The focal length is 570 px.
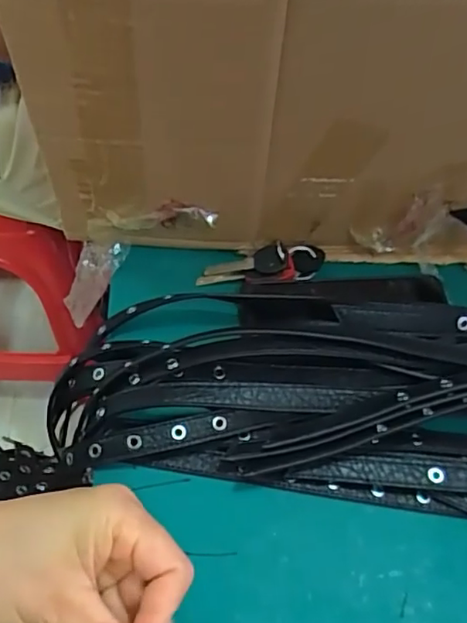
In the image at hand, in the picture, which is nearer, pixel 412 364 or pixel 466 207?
pixel 412 364

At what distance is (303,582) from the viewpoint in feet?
1.121

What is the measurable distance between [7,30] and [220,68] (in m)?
0.130

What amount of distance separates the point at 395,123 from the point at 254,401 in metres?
0.210

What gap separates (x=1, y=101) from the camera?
0.691m

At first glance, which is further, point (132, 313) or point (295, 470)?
point (132, 313)

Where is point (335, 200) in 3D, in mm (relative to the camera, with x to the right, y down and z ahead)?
(78, -83, 457)

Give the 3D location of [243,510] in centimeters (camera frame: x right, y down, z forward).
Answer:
(0.6, 13.3, 36.9)

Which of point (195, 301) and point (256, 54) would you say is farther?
point (195, 301)

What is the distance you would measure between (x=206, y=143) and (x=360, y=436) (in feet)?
0.737

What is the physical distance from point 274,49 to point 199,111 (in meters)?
0.059

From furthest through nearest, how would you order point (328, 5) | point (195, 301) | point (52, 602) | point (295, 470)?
point (195, 301) > point (295, 470) > point (328, 5) > point (52, 602)

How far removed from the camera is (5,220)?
0.861 metres

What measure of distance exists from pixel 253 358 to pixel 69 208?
0.653 ft

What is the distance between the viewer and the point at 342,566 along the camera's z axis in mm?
348

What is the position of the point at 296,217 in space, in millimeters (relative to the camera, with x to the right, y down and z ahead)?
(50, -73, 473)

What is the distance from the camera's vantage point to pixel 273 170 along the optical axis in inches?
17.44

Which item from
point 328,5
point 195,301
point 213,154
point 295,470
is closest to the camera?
point 328,5

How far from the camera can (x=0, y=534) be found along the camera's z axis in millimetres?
227

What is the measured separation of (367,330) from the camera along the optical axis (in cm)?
41.5

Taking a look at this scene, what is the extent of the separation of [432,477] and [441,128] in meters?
0.232

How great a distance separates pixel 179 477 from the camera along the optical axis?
0.379 meters

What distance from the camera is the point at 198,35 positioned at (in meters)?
0.346
